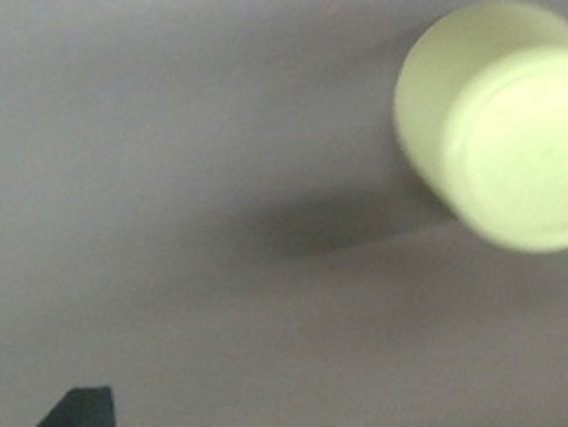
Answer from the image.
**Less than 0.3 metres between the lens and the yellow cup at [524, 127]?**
yes

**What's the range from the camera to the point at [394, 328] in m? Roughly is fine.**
around 0.33 metres

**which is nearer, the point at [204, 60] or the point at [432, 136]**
the point at [432, 136]

